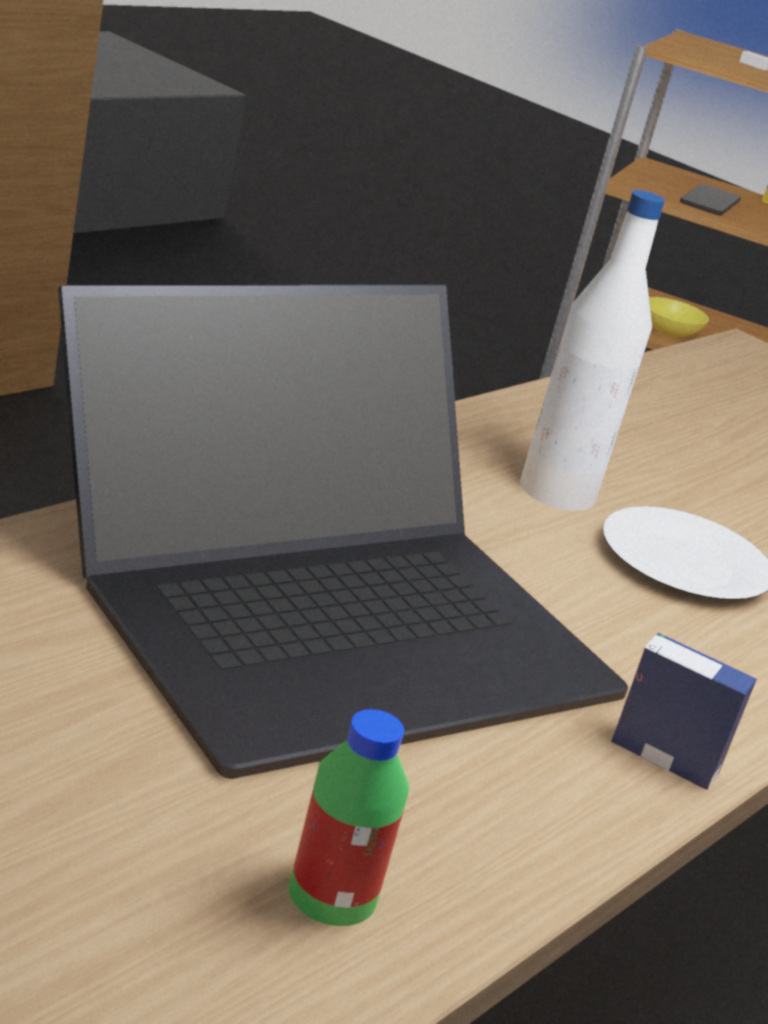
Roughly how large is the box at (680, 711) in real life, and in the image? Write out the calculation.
Real span ≈ 9.0 cm
Opposite edges: (656, 764), (707, 655)
Span in the image = √((707 − 656)² + (764 − 655)²) = 120 px
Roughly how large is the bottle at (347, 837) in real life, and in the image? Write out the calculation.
Real span ≈ 13.3 cm
Opposite edges: (325, 923), (381, 711)
Span in the image = √((381 − 325)² + (923 − 711)²) = 219 px
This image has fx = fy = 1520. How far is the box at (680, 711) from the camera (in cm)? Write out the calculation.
Distance = focal length × real span / span in the image = 1520 × 9.0 / 120 = 114.0 cm
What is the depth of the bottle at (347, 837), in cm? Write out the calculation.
Distance = focal length × real span / span in the image = 1520 × 13.3 / 219 = 92.3 cm
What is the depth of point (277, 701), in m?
1.06
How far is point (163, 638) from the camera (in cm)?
109.5
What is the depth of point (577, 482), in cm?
144.3
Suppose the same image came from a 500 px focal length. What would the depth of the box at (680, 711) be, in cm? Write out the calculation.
Distance = focal length × real span / span in the image = 500 × 9.0 / 120 = 37.5 cm
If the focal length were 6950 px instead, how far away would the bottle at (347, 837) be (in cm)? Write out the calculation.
Distance = focal length × real span / span in the image = 6950 × 13.3 / 219 = 422.1 cm
